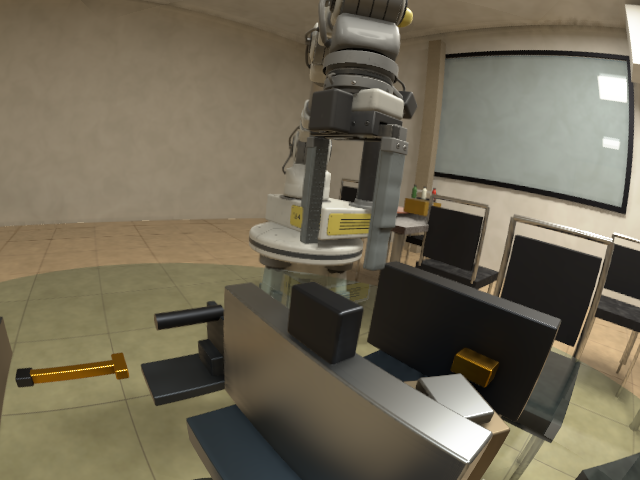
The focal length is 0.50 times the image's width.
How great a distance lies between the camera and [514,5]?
2.71 meters

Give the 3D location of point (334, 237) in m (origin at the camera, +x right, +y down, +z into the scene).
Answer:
(0.036, -0.006, 0.794)

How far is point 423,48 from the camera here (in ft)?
14.35

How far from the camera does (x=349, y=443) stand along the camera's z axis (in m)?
0.14

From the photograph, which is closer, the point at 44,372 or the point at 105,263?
the point at 44,372

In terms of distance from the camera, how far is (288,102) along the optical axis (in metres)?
5.65

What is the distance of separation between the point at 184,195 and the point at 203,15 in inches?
120.34

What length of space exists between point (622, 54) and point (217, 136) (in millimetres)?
6028

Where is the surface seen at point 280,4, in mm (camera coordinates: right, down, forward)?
(-588, -3508, 3890)

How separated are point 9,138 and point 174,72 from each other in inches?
107.52

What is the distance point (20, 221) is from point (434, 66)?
253.21 inches

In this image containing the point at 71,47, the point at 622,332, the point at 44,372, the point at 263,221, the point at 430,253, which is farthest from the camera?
the point at 263,221

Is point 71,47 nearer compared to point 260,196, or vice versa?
point 71,47

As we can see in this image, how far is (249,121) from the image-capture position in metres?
5.26

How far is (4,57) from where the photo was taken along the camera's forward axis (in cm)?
237.9

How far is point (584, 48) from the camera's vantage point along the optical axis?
8.288 feet

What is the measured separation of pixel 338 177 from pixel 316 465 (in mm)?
6054

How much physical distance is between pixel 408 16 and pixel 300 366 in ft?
2.90

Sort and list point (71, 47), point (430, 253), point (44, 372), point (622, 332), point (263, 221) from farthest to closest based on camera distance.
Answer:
1. point (263, 221)
2. point (71, 47)
3. point (622, 332)
4. point (430, 253)
5. point (44, 372)

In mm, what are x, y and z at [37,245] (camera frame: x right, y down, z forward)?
(-3138, 61, 2614)

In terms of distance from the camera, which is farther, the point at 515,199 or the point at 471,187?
the point at 471,187

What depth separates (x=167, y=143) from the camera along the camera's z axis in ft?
14.64

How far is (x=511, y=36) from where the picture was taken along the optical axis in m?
3.26
